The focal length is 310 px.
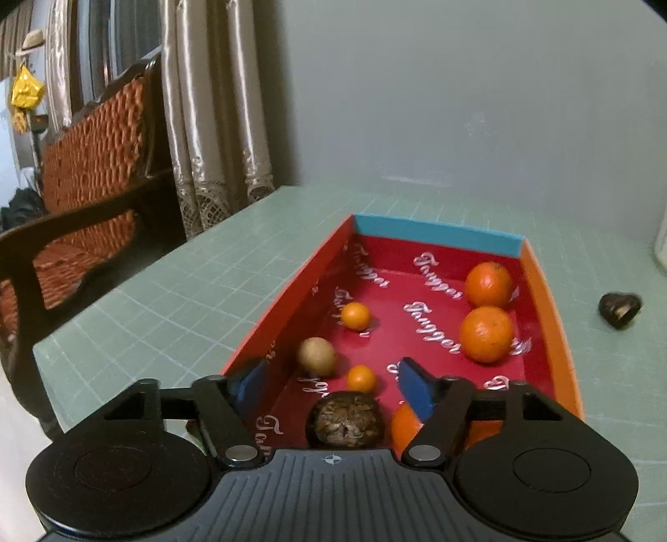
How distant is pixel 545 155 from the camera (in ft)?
1.28

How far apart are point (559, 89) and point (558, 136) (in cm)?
8.2

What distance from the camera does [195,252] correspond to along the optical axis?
37.7cm

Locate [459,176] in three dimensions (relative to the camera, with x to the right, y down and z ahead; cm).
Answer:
(22.1, -19.4, 49.0)

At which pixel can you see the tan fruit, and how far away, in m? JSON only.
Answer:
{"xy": [317, 357], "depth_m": 0.191}

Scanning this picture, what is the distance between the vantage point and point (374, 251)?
30.0 cm

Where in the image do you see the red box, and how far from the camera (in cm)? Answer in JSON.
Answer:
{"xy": [550, 317], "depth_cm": 16.1}

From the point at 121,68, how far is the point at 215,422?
59.24 inches

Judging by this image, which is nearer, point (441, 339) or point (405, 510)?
point (405, 510)

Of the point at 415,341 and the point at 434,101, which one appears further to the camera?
the point at 434,101

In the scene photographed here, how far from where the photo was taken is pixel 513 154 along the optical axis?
42.1 centimetres

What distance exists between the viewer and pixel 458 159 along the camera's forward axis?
1.558ft

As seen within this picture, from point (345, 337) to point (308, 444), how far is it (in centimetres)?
9.2

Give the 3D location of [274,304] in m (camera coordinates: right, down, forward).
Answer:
(-0.033, 0.009, 0.176)

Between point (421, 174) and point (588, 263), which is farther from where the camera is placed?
point (421, 174)

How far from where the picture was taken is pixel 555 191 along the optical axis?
0.41 m

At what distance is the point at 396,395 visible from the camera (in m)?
0.19

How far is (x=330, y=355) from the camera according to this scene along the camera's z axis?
19.5cm

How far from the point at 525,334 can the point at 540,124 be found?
391 mm
